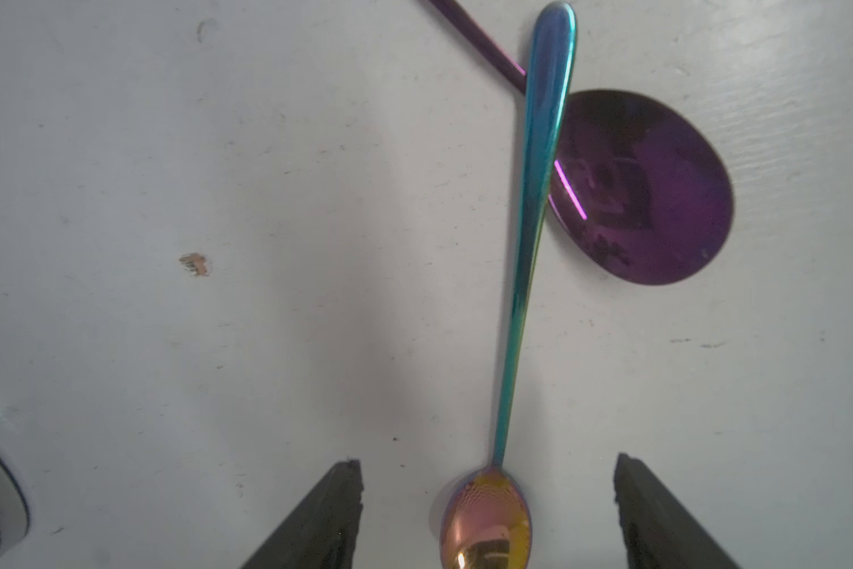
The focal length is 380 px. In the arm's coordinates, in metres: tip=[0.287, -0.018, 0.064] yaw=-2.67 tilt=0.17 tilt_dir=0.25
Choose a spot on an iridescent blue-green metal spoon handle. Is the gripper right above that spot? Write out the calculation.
Iridescent blue-green metal spoon handle: at (554, 29)
Spot straight below the gripper: (492, 340)
Error right in the image ≈ 0.014 m
Error up in the image ≈ 0.094 m
Image right, in the arm's axes = (cos(yaw), sin(yaw)) = (cos(-2.67), sin(-2.67)) = (-0.891, -0.454)
Image up, in the arm's axes = (-sin(yaw), cos(yaw)) = (0.454, -0.891)
Move = error right × image right + error up × image up = 0.014 × (-0.891, -0.454) + 0.094 × (0.454, -0.891) = (0.030, -0.090) m
Target = tip + move = (0.287, -0.018) + (0.030, -0.090) = (0.317, -0.108) m
Distance to move = √(0.030² + (-0.090)²) = 0.095 m
Lined up (within 0.02 m)? 0.095 ≥ 0.02, so no
